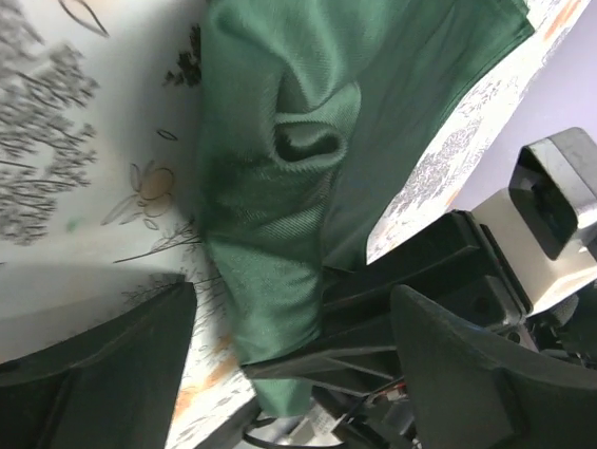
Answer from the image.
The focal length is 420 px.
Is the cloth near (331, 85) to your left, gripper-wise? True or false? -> False.
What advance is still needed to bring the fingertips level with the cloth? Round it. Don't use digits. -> One centimetre.
